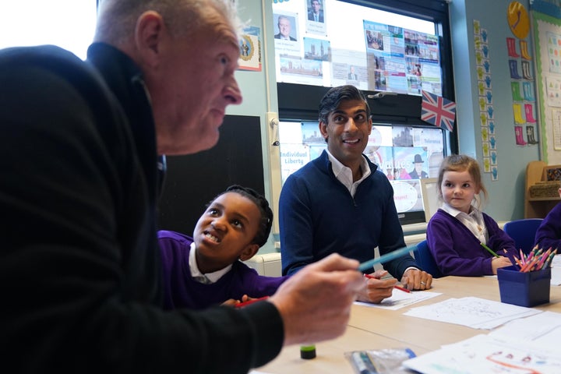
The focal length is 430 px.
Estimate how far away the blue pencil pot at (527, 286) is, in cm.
122.5
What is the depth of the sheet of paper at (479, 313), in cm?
116.0
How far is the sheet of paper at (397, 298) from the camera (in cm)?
136.7
